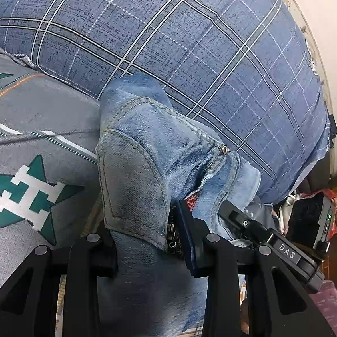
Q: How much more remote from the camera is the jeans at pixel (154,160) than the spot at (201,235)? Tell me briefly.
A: Around 25 mm, I think.
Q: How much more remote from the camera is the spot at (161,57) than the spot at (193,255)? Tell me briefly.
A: Around 160 mm, I think.
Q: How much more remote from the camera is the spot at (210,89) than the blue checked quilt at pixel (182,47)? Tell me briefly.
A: Around 61 mm, I think.
